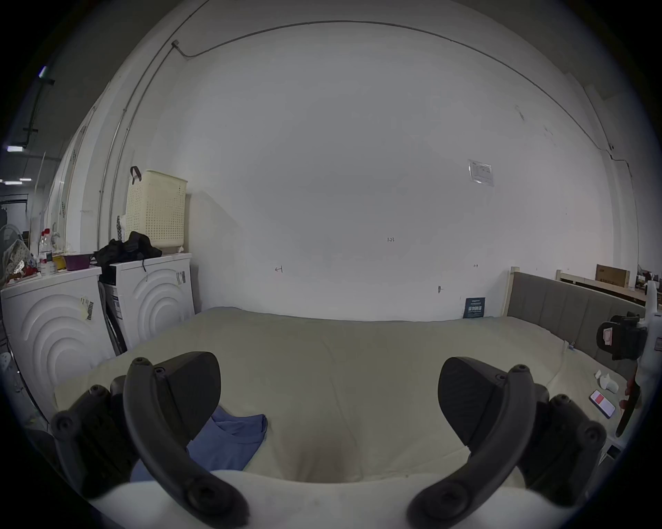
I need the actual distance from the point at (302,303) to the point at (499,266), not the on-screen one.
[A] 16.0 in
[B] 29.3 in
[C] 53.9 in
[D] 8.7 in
C
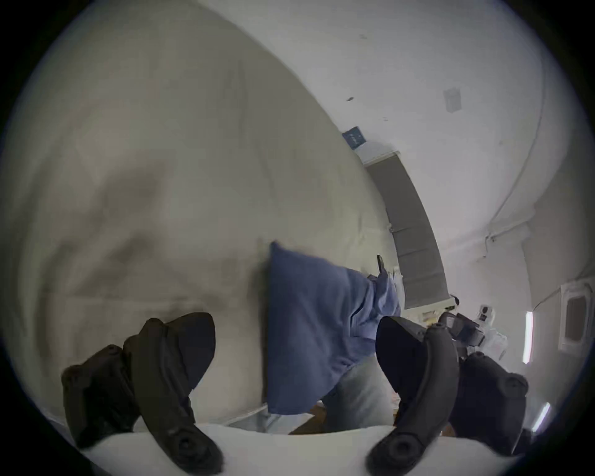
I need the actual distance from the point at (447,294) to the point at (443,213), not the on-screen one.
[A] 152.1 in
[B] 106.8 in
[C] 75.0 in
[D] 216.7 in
C
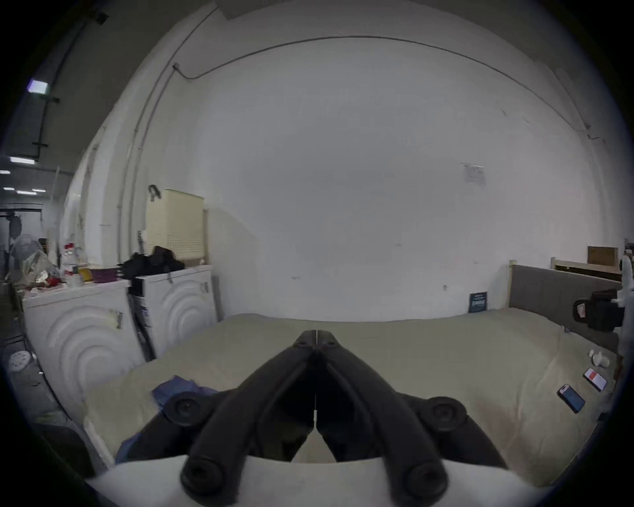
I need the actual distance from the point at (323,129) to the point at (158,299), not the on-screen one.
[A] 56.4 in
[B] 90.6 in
A
